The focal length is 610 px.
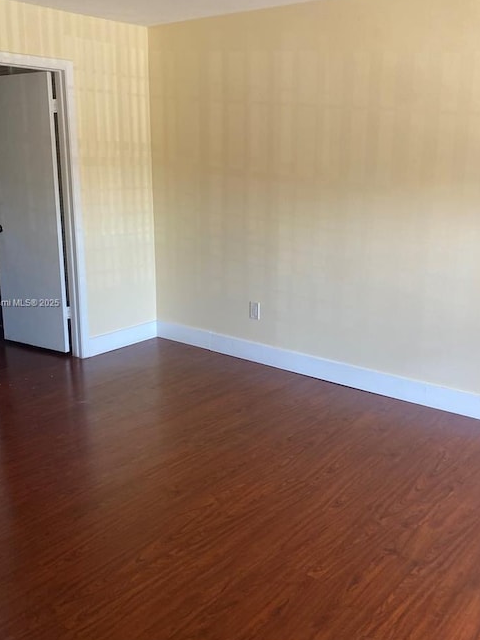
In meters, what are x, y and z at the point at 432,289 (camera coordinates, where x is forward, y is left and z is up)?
(3.56, -1.14, 0.18)

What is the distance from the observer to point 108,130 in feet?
14.6

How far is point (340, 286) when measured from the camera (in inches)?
156

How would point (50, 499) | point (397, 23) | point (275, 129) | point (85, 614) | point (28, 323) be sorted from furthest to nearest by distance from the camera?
point (28, 323) > point (275, 129) > point (397, 23) > point (50, 499) > point (85, 614)

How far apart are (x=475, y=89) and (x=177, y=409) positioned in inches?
97.6

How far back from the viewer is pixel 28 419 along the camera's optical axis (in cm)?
361

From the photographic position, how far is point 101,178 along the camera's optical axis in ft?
14.6

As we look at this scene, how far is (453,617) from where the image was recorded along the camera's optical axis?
2.08 meters

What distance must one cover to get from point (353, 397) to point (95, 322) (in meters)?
2.05

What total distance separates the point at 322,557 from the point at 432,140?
2308 millimetres

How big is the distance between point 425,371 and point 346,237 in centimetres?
97

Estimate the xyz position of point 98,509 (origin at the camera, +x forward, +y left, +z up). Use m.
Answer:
(2.70, 0.62, -0.83)

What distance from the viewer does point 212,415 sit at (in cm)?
366

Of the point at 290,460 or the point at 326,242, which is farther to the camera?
the point at 326,242

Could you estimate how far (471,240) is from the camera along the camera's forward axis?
335 cm

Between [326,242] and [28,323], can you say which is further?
[28,323]

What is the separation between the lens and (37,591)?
220 cm

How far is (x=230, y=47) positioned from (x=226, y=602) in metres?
3.44

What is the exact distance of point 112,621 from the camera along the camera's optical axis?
2.07 meters

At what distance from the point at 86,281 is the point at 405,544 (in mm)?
2998

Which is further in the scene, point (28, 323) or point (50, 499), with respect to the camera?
point (28, 323)

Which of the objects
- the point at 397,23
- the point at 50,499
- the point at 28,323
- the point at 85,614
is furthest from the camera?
the point at 28,323

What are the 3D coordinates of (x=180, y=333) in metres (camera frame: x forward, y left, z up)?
(4.99, 0.49, -0.11)
